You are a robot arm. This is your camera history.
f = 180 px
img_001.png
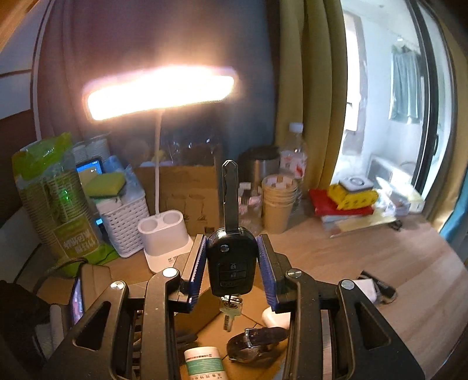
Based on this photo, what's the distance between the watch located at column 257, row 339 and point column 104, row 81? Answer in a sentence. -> The vector from the watch located at column 257, row 339 to point column 104, row 81 has a length of 10.7 inches.
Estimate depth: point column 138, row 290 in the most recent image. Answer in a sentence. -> Seen from the camera, point column 138, row 290 in the most recent image lies at a depth of 2.7 inches.
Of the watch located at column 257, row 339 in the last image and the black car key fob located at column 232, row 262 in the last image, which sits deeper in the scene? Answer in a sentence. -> When the watch located at column 257, row 339 in the last image and the black car key fob located at column 232, row 262 in the last image are compared by camera distance, the farther is the watch.
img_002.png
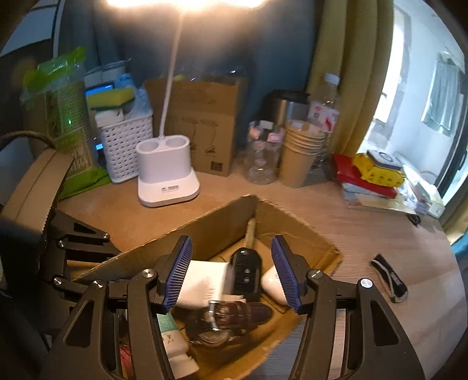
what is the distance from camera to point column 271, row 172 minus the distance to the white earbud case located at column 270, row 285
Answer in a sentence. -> Measured from the camera, point column 271, row 172 sits behind the white earbud case located at column 270, row 285 by 6.1 inches.
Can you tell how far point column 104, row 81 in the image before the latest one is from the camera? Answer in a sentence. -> The distance from the camera to point column 104, row 81 in the image before the latest one comes out to 3.7 inches.
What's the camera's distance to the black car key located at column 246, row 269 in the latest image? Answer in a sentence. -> The distance from the camera to the black car key located at column 246, row 269 in the latest image comes out to 6.6 inches.
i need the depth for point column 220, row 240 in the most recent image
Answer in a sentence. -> From where the picture was taken, point column 220, row 240 in the most recent image is about 8.0 inches away.
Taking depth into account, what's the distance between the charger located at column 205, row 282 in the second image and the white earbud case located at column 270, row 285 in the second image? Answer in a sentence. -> The distance separating the charger located at column 205, row 282 in the second image and the white earbud case located at column 270, row 285 in the second image is roughly 2.7 inches.
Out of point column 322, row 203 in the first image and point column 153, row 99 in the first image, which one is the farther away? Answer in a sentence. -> From the camera's viewpoint, the farther of point column 322, row 203 in the first image and point column 153, row 99 in the first image is point column 322, row 203 in the first image.
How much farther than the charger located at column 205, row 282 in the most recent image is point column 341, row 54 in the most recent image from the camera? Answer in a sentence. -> Depth-wise, point column 341, row 54 in the most recent image exceeds the charger located at column 205, row 282 in the most recent image by 3.8 inches.
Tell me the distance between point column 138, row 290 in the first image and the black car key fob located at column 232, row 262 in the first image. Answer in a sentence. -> distance from point column 138, row 290 in the first image to the black car key fob located at column 232, row 262 in the first image is roughly 2.4 inches
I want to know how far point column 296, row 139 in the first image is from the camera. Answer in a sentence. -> The depth of point column 296, row 139 in the first image is 14.7 inches.
